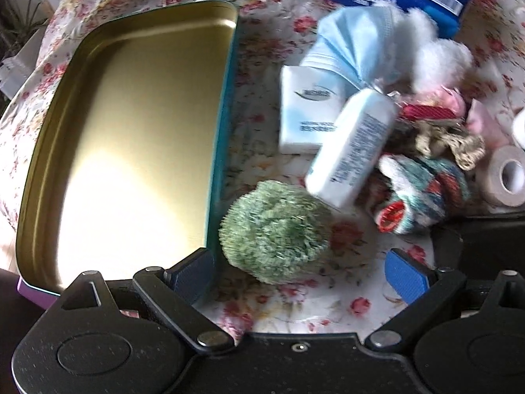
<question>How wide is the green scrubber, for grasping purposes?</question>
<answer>6.4 cm</answer>
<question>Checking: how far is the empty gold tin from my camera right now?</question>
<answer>24.2 cm</answer>
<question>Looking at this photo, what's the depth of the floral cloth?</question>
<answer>18.4 cm</answer>
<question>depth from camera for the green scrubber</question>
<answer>15.8 cm</answer>
